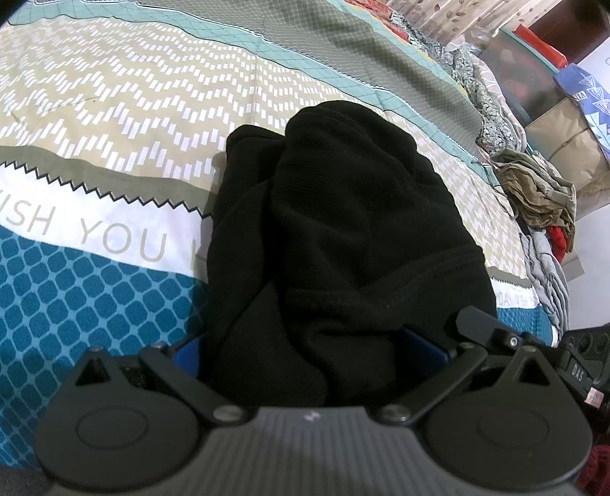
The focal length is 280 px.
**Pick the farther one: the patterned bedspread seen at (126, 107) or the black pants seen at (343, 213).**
The patterned bedspread.

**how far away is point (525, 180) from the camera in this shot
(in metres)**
0.537 metres.

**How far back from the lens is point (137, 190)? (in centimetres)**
13.9 centimetres.

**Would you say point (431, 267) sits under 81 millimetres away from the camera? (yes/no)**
No.

